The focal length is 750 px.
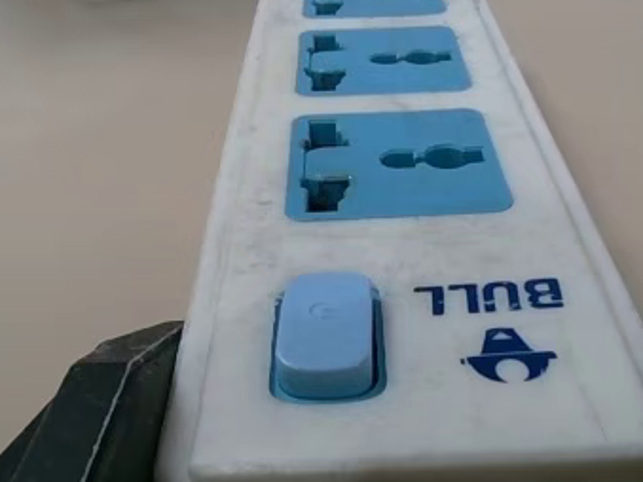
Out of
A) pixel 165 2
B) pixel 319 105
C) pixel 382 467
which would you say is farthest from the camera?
pixel 165 2

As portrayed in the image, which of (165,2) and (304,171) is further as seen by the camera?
(165,2)

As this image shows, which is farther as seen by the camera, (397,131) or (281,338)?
(397,131)

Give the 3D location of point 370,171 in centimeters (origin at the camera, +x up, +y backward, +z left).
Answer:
(1.1, -11.7, -0.8)

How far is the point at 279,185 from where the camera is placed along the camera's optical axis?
11.5cm

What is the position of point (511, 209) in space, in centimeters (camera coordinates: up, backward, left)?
(0.4, -10.6, -2.7)

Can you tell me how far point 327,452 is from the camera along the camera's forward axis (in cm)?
7.2

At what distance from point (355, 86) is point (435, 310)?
0.07m

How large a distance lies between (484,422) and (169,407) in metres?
0.03

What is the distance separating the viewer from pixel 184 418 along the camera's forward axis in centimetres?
7.7

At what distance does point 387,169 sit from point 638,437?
0.193ft

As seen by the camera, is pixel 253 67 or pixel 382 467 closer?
pixel 382 467

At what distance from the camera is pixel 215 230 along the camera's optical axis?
0.348 feet

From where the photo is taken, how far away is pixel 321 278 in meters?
0.09

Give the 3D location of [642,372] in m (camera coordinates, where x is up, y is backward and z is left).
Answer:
(-0.014, -0.078, -0.034)

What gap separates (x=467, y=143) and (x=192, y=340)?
0.06 meters

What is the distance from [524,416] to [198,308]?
0.04 metres

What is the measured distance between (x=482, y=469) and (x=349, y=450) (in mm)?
13

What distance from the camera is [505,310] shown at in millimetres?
87

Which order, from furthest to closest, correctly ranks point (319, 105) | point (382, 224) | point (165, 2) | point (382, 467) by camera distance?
1. point (165, 2)
2. point (319, 105)
3. point (382, 224)
4. point (382, 467)

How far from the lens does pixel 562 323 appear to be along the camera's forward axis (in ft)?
0.28

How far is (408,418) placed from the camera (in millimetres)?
74

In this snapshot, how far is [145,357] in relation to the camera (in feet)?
0.27
